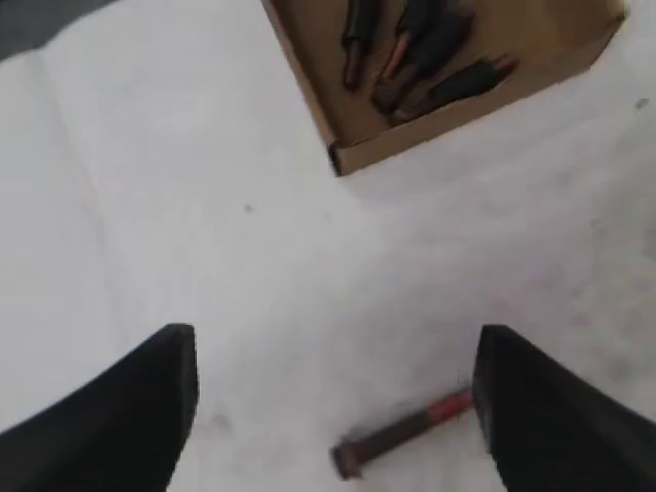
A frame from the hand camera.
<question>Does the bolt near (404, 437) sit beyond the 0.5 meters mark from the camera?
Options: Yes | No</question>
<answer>No</answer>
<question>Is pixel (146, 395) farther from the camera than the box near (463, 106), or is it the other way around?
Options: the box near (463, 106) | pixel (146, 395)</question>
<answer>the box near (463, 106)</answer>
